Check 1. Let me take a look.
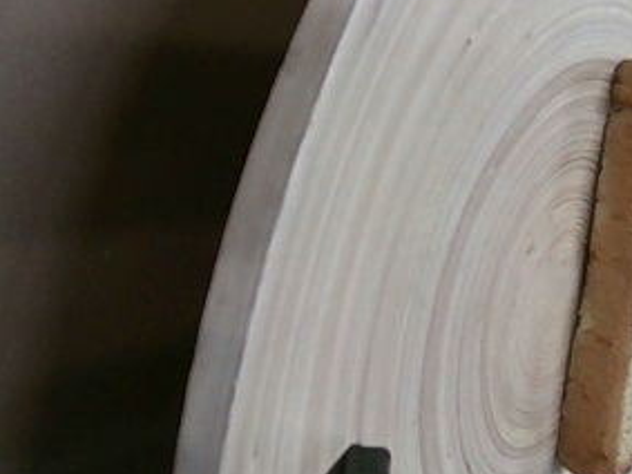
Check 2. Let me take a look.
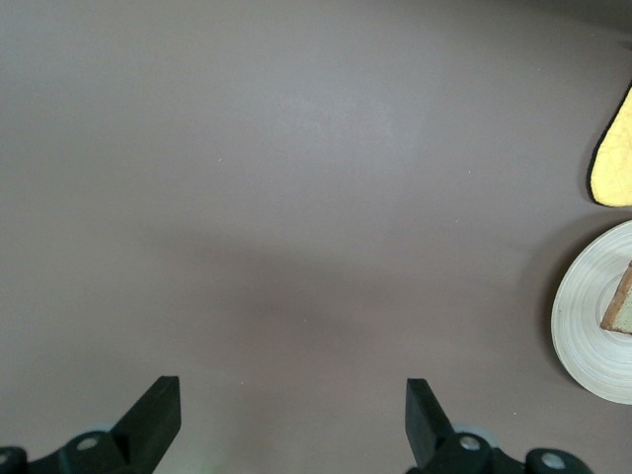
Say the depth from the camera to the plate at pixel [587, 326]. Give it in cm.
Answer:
59.6
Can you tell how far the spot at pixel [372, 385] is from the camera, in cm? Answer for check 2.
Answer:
63.1
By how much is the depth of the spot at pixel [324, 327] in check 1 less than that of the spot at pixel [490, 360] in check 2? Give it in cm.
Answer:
49.5
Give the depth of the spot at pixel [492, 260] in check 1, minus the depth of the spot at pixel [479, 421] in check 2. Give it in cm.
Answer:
-45.3
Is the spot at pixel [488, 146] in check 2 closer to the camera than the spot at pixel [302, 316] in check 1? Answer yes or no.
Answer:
no
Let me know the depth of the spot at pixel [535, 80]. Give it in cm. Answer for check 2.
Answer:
55.0
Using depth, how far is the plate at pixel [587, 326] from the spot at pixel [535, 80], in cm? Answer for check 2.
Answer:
38.4
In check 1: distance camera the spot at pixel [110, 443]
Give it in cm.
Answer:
14.7
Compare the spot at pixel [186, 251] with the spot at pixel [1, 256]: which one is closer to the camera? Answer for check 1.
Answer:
spot at pixel [1, 256]
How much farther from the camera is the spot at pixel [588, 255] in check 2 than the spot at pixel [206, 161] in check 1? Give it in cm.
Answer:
44.1
